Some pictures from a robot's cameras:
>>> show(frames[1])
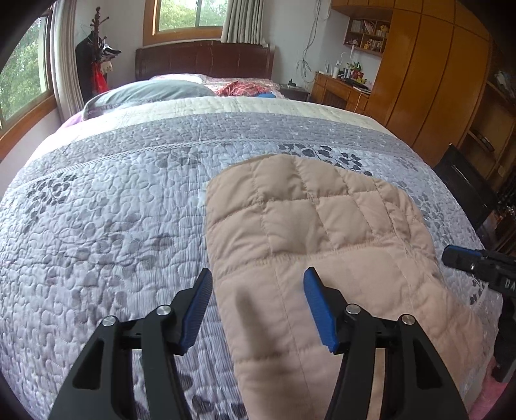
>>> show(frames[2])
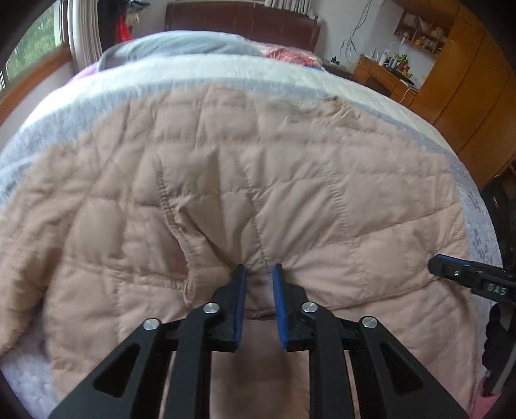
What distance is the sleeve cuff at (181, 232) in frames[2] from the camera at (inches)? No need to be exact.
5 inches
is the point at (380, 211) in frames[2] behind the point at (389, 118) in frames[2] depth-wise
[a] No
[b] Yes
a
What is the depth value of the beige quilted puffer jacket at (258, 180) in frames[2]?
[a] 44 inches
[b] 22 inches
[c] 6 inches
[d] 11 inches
c
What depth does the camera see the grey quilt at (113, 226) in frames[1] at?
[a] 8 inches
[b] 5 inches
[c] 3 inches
a
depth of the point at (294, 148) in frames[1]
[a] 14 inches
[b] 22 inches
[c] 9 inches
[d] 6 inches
a
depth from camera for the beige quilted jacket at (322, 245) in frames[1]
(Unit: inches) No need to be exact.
5 inches
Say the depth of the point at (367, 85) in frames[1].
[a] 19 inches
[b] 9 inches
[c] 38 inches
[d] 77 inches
d
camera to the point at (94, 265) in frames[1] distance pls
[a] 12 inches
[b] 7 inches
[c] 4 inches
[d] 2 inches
b
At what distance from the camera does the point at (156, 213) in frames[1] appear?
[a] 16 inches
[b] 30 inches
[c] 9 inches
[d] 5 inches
c
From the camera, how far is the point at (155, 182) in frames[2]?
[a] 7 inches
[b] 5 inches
b
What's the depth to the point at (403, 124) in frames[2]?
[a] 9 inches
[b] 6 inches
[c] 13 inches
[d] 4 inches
c
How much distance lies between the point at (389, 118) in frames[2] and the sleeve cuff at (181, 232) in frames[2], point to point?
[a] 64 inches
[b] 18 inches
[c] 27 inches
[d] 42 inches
b
